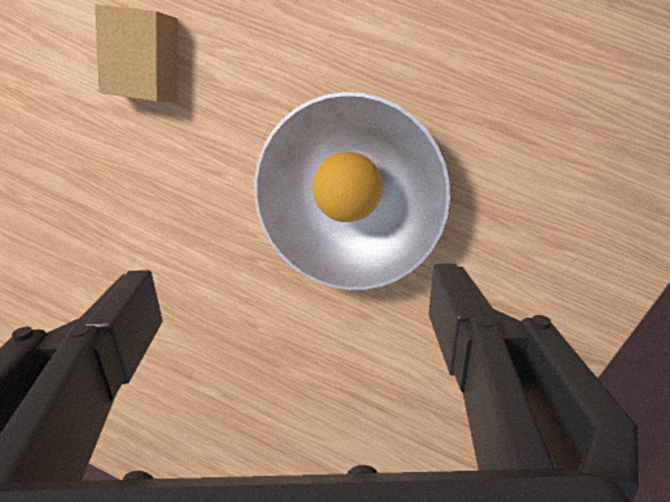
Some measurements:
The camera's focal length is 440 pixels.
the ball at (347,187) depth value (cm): 39
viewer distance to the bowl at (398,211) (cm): 45
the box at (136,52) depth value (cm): 43
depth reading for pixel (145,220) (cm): 53
